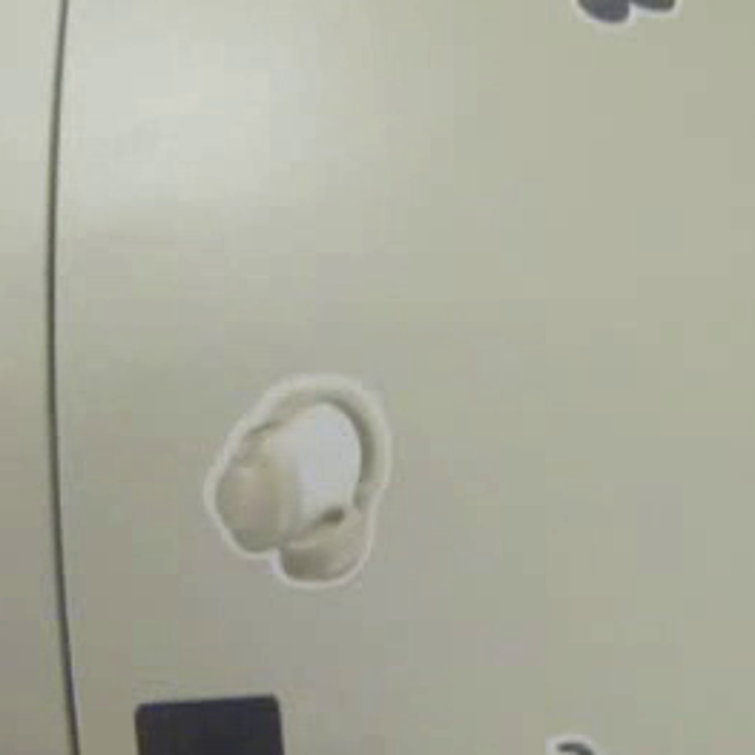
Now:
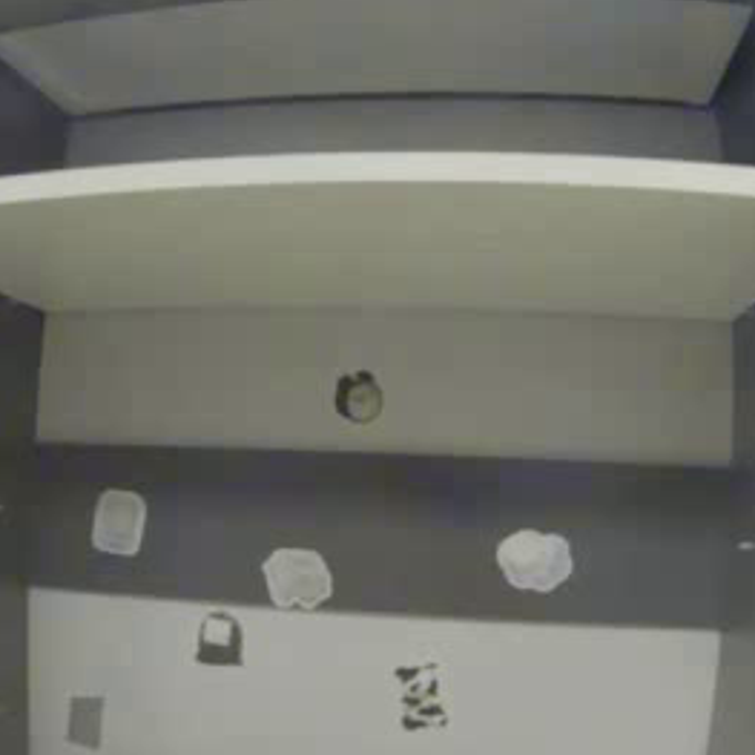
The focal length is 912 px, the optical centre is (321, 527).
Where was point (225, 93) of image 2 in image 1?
hidden
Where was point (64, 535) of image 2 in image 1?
out of view
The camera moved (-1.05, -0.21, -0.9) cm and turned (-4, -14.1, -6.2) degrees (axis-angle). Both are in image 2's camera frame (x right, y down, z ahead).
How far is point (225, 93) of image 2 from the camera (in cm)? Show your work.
Match in image 1: hidden, so can't triangulate
Estimated depth ≈ 64.4 cm
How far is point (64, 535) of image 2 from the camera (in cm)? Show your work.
Match in image 1: out of view, so can't triangulate
Estimated depth ≈ 71.0 cm
